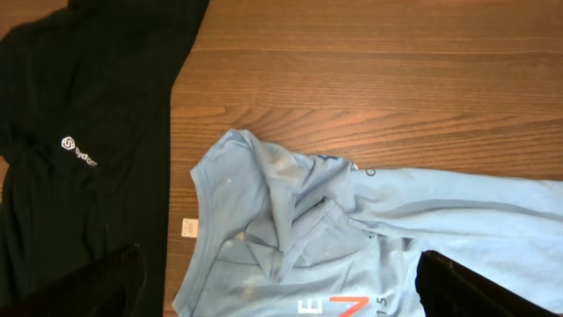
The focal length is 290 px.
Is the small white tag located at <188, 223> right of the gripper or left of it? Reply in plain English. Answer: Going by the photo, left.
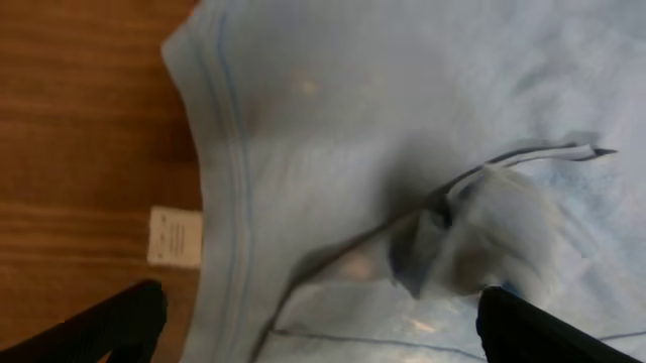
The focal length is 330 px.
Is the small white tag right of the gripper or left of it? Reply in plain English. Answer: Going by the photo, left.
